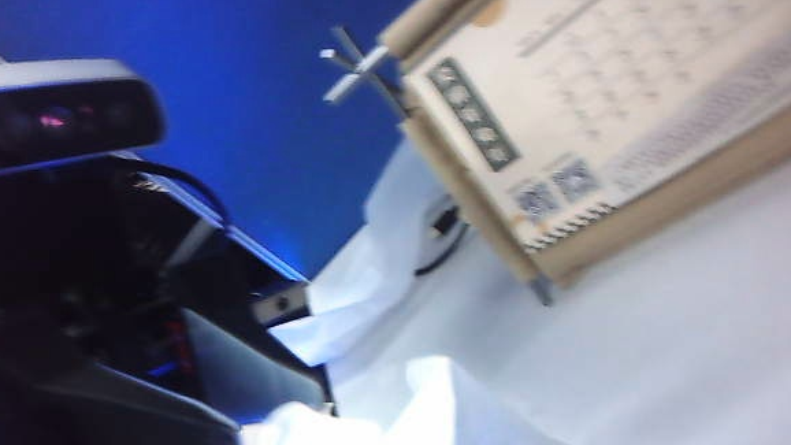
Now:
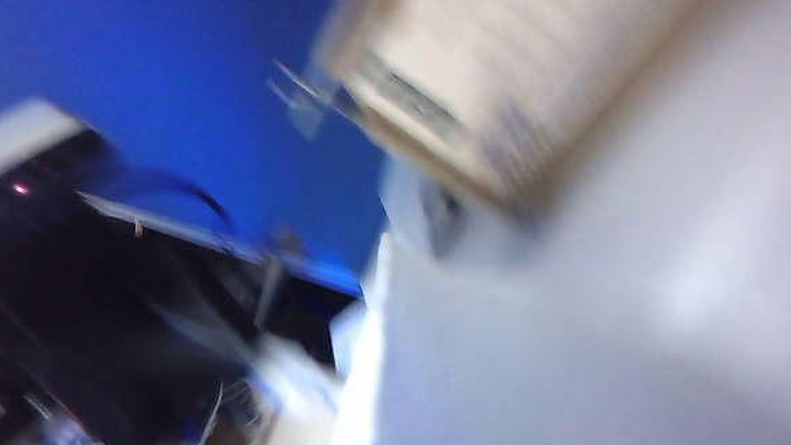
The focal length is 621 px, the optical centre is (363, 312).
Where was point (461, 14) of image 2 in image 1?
[570, 46]
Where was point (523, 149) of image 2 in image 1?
[573, 211]
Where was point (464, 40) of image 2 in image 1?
[560, 75]
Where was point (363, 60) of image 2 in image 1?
[437, 55]
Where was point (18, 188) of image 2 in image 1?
moved
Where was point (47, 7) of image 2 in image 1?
out of view
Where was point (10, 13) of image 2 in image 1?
out of view
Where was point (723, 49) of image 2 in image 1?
out of view
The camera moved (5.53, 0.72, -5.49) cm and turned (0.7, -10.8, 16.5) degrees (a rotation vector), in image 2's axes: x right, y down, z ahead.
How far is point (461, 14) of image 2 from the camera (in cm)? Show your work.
Same point in image 1: (570, 46)
Lens distortion: small
Without the rotation = (570, 46) rotated by (-0.7, 10.8, -16.5) degrees = (615, -32)
Disparity in x = 615 - 461 = 154 px
Pixels from centre = 615 - 363 = 252 px
Depth = (focal length * move right - pixels from centre * move ahead) / disparity = (621 * 5.53 - 252 * (-5.49)) / 154 = (3434.13 - (-1383.48)) / 154 = 4817.61 / 154 = 31.3 cm
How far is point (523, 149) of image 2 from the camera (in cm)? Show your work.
Same point in image 1: (573, 211)
Lens distortion: small
Without the rotation = (573, 211) rotated by (-0.7, 10.8, -16.5) degrees = (671, 133)
Disparity in x = 671 - 523 = 148 px
Pixels from centre = 671 - 363 = 308 px
Depth = (focal length * move right - pixels from centre * move ahead) / disparity = (621 * 5.53 - 308 * (-5.49)) / 148 = (3434.13 - (-1690.92)) / 148 = 5125.05 / 148 = 34.6 cm
